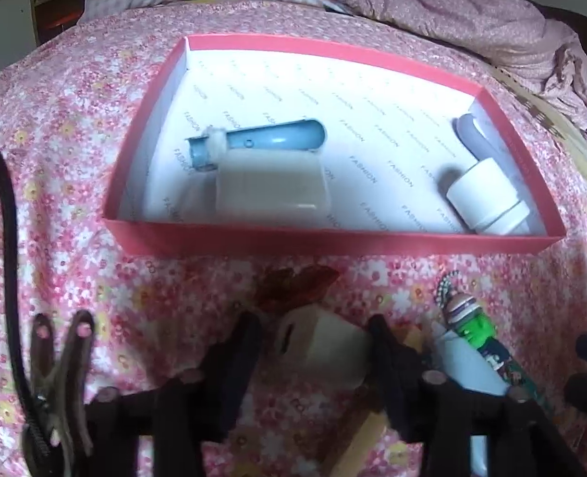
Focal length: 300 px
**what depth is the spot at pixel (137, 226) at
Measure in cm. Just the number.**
10.6

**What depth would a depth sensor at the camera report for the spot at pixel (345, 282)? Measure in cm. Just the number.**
13.9

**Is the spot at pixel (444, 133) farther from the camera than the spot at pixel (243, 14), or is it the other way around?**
spot at pixel (243, 14)

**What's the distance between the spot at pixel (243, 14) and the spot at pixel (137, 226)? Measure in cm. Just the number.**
42.9

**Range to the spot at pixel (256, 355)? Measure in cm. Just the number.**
10.2

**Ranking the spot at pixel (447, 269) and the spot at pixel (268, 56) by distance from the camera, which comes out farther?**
spot at pixel (268, 56)

